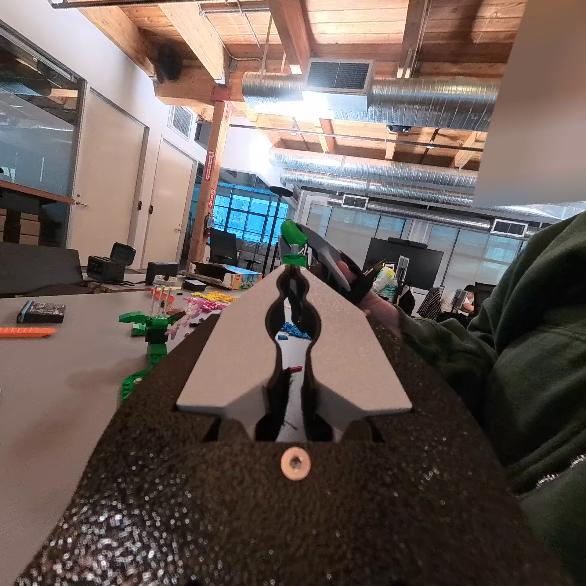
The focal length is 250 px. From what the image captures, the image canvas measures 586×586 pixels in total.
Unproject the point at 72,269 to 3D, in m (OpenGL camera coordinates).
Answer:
(-0.468, 0.050, -0.521)

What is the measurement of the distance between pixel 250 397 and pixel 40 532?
14.2 centimetres

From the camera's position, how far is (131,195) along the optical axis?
408.5cm

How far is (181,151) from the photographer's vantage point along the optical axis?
15.515 ft

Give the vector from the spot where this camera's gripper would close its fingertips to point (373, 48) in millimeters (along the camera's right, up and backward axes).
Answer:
(942, 2836, -2717)

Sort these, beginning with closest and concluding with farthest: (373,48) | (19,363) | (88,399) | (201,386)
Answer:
(201,386) < (88,399) < (19,363) < (373,48)

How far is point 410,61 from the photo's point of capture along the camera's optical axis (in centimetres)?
253.1

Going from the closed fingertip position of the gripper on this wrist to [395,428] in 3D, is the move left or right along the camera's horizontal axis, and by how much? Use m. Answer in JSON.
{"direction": "right", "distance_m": 0.025}

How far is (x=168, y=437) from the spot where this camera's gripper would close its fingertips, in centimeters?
11.1

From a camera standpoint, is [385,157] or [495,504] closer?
[495,504]

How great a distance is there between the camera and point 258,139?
4.97m

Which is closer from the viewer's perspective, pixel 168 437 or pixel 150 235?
pixel 168 437

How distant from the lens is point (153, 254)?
4.78m

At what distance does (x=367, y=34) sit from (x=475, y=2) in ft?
3.29

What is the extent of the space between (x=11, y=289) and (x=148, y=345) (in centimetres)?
34.2

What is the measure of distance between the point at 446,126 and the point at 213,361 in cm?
350.0

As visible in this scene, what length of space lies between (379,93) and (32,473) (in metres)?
3.34

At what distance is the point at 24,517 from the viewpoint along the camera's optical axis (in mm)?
117

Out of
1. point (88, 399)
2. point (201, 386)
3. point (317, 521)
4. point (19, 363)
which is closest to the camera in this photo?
point (317, 521)

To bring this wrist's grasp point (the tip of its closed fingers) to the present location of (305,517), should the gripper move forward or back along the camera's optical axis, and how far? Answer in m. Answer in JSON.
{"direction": "back", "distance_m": 0.109}

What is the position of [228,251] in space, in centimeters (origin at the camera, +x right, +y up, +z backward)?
(-80.9, 52.0, -309.4)

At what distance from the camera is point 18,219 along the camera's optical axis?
4.906ft

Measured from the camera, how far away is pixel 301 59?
2.84 meters

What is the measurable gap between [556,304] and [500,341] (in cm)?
7.5

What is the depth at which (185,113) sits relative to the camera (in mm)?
4538

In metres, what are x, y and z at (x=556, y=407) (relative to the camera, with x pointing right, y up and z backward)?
(0.193, -0.084, -0.180)

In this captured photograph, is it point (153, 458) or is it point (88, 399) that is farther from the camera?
point (88, 399)
